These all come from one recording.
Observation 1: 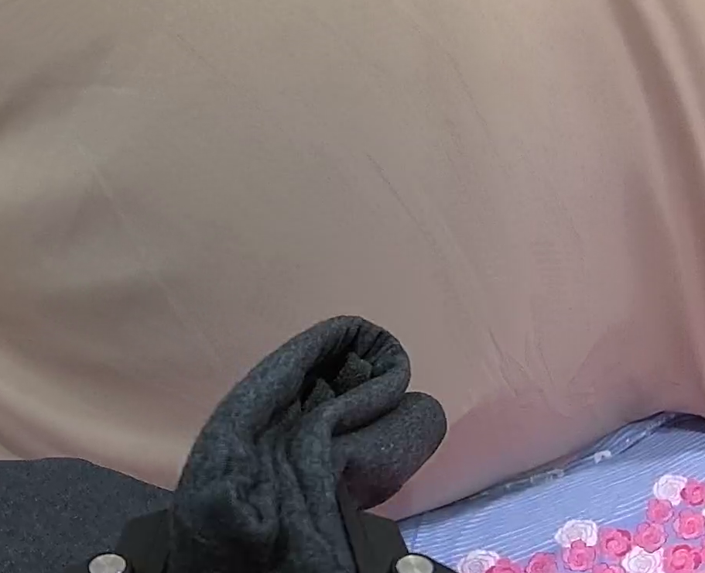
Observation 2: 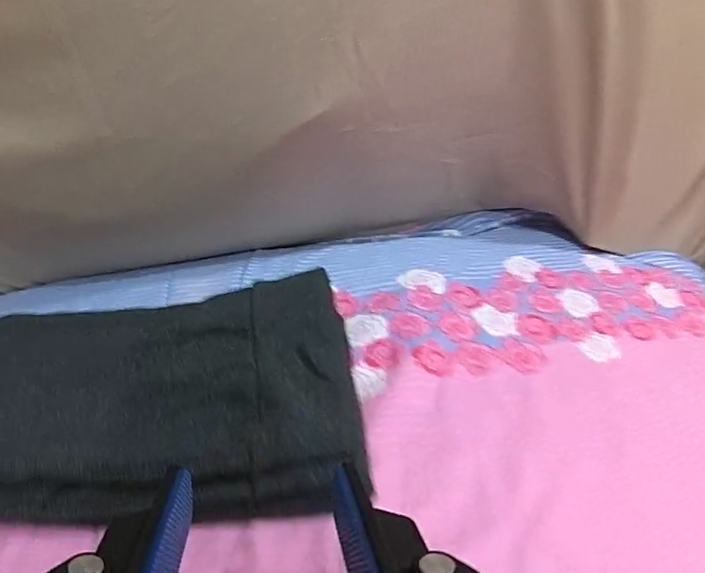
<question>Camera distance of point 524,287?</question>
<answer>40.1 cm.</answer>
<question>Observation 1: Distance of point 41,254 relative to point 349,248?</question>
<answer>23.0 cm.</answer>
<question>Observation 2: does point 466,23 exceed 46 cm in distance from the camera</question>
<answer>No.</answer>
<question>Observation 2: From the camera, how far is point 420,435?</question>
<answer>26.9 cm.</answer>
